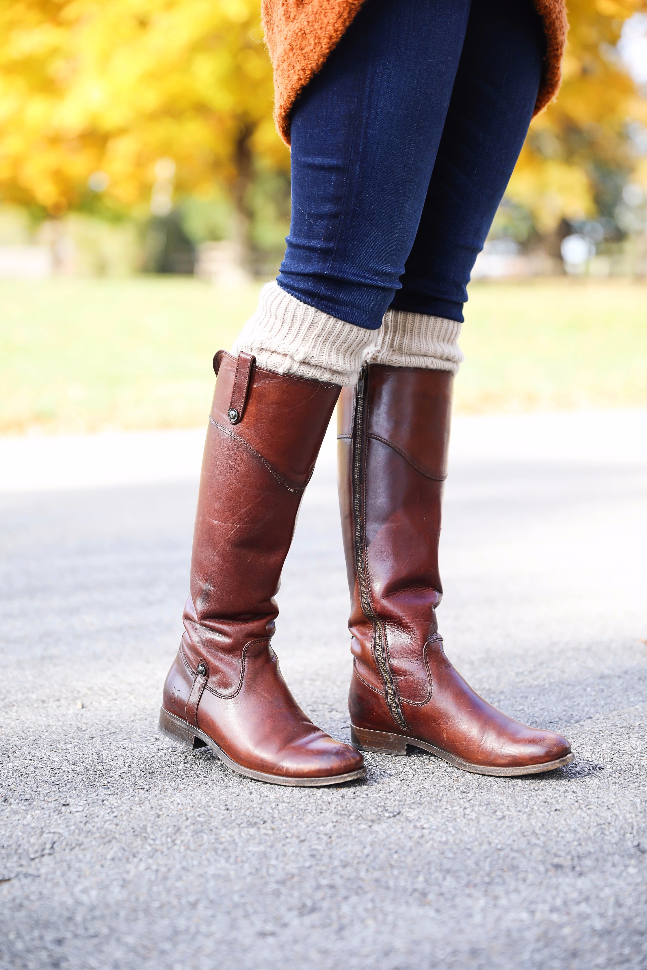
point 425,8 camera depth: 1.4 meters.
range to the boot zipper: 1.6 meters.
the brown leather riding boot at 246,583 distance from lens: 1.5 meters.
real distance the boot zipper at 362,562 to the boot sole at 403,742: 0.2 meters.
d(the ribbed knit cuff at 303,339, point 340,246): 0.1 meters.
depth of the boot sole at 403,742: 1.6 meters.
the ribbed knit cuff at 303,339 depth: 1.5 meters.
